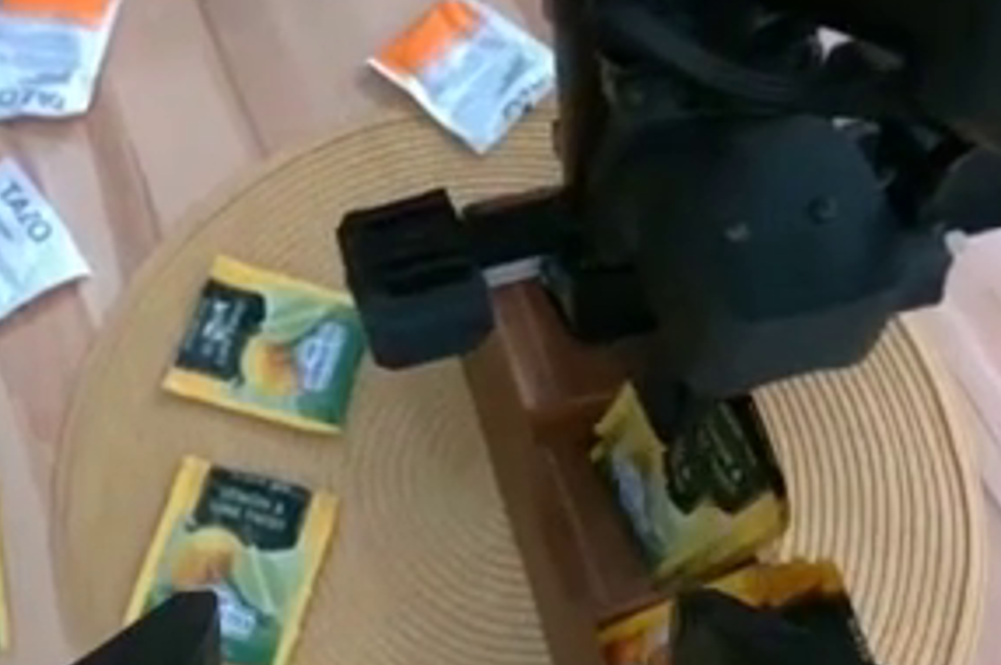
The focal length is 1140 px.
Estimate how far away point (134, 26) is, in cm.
54.4
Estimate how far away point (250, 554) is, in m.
0.445
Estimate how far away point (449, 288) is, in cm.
29.4
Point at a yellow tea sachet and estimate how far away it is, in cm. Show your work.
Location: (246, 523)
Edge pixels: (156, 537), (308, 590)
Size in the image = sqrt((308 - 156)^2 + (590 - 537)^2) = 161 px
True size ≈ 6.4 cm
Distance from the camera = focal length * true size / size in the image = 1140 * 6.4 / 161 = 45.3 cm
